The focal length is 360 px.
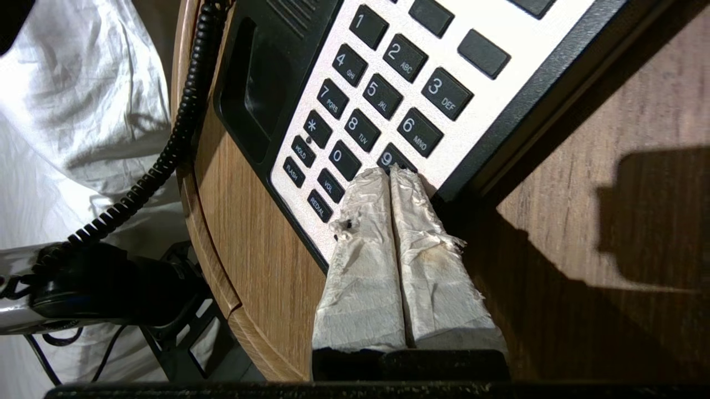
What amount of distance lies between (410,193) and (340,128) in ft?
0.190

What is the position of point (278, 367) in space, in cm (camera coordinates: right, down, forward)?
(-5.0, 10.6, 22.6)

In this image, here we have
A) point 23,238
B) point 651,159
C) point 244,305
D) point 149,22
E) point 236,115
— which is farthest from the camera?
point 23,238

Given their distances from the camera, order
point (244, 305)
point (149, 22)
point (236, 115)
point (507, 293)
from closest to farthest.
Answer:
point (507, 293) < point (236, 115) < point (244, 305) < point (149, 22)

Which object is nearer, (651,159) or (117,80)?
(651,159)

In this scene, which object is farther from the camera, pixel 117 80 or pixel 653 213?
pixel 117 80

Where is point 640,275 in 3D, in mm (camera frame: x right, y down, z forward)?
(95, 25, 118)

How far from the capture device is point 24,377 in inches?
28.31

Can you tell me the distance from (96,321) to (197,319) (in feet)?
0.409

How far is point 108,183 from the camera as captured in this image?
17.85 inches

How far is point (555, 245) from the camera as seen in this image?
0.133 metres

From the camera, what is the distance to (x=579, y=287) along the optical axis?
12.9 centimetres

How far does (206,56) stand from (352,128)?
0.179 m

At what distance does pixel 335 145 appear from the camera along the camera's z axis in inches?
6.37

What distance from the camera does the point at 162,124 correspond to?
441 millimetres

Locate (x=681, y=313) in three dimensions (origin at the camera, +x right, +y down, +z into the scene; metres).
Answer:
(0.103, 0.036, 0.112)

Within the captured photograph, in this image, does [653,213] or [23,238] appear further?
[23,238]

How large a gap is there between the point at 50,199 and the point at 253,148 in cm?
58.6

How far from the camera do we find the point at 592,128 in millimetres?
123

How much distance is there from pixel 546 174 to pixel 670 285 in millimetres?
51

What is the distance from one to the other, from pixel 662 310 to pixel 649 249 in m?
0.020

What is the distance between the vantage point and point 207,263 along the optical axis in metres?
0.274

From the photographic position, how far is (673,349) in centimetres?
11.4
